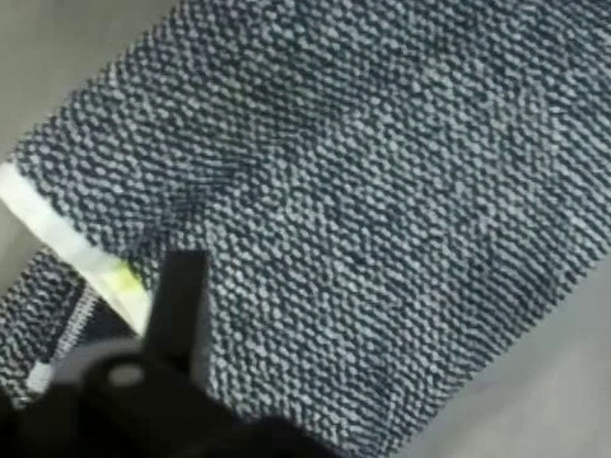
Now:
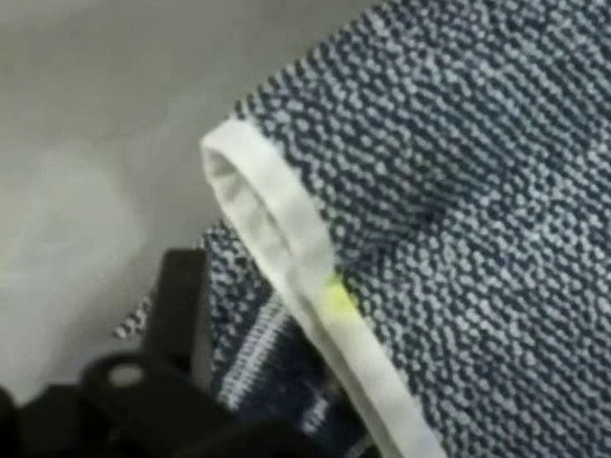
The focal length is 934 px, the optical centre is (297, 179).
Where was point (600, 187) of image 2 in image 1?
[330, 173]
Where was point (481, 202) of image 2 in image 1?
[234, 194]
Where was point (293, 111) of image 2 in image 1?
[42, 154]
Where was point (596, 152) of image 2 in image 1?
[323, 145]
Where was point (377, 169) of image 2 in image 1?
[114, 190]
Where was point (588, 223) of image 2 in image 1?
[323, 202]
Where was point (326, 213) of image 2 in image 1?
[78, 226]
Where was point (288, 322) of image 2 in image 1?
[96, 302]
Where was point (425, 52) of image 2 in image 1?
[142, 96]
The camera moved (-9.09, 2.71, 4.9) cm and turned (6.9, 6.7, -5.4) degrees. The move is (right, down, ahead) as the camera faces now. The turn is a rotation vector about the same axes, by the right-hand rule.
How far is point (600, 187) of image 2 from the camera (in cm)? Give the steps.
Match in image 1: (330, 173)
Lens distortion: small
Corrected for the turn = (330, 173) rotated by (-6.9, -6.7, 5.4) degrees = (216, 284)
Parallax in x = 216 - 600 = -384 px
Pixels from centre = 216 - 297 = -81 px
Depth = (focal length × move right - pixels from centre × move ahead) / parallax = (934 × (-9.09) - (-81) × 4.9) / (-384) = (-8490.06 - (-396.9)) / (-384) = -8093.16 / (-384) = 21.1 cm
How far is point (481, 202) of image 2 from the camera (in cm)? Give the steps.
Match in image 1: (234, 194)
Lens distortion: small
Corrected for the turn = (234, 194) rotated by (-6.9, -6.7, 5.4) degrees = (115, 297)
Parallax in x = 115 - 481 = -366 px
Pixels from centre = 115 - 297 = -182 px
Depth = (focal length × move right - pixels from centre × move ahead) / parallax = (934 × (-9.09) - (-182) × 4.9) / (-366) = (-8490.06 - (-891.8)) / (-366) = -7598.26 / (-366) = 20.8 cm
